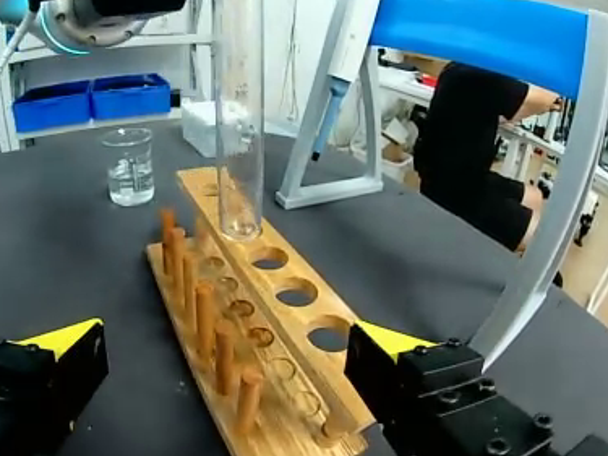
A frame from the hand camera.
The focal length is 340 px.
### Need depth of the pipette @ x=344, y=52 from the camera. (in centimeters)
29.7 cm.

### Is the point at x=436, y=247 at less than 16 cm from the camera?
No.

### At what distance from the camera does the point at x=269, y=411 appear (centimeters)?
18.0 cm.

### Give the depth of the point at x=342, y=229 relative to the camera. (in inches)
15.4 in.

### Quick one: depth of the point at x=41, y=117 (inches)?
48.5 in.

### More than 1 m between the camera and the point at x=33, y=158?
No.

